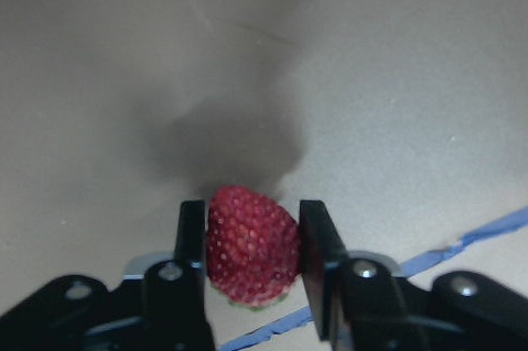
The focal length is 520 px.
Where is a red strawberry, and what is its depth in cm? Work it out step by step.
Pixel: (252, 233)
Endpoints: (253, 192), (253, 306)
Size in pixels = 306 - 192 = 114 px
Actual size ≈ 3.1 cm
Depth = focal length · actual size / size in pixels = 520 · 3.1 / 114 = 14.1 cm
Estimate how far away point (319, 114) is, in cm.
14.4
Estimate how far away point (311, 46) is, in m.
0.131
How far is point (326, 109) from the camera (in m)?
0.143
